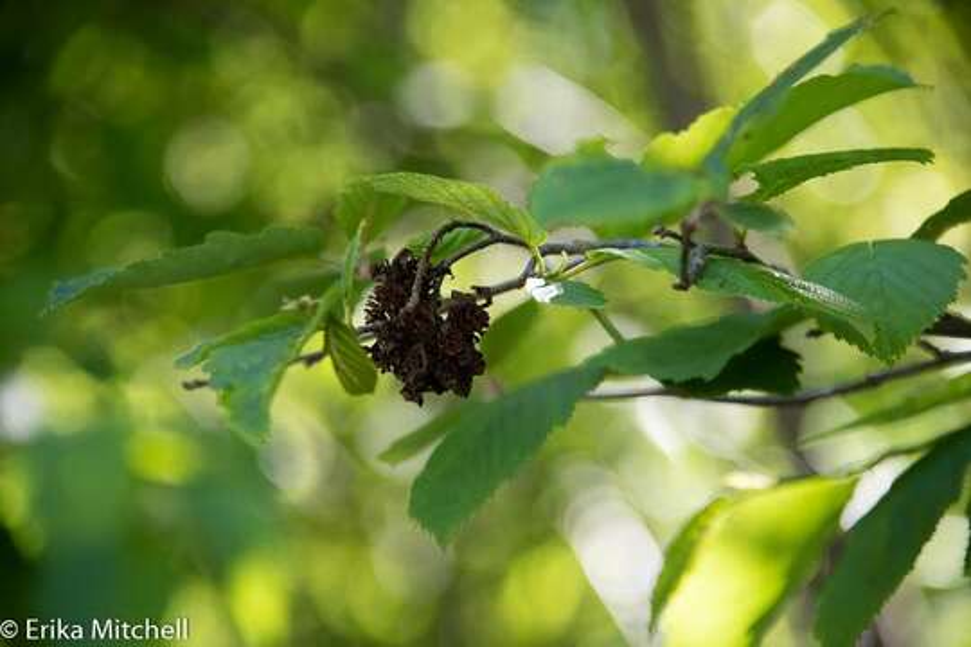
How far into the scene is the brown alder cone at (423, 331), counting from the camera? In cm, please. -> Its depth is about 31.3 centimetres.
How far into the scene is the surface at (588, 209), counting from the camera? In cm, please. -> Its depth is about 25.5 centimetres.
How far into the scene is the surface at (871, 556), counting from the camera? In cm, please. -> Its depth is about 37.4 centimetres.
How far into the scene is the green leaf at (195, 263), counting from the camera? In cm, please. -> Its depth is about 33.9 centimetres.
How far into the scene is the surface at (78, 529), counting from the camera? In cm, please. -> Its depth is about 42.6 centimetres.
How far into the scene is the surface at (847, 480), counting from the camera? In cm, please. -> Its depth is about 39.2 centimetres.
